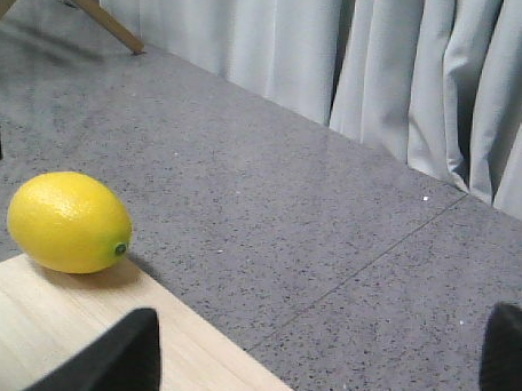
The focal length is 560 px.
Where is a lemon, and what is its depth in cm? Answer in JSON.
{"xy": [66, 218], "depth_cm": 35.2}
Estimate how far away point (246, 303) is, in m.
0.415
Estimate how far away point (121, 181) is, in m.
0.531
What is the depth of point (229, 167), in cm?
58.5
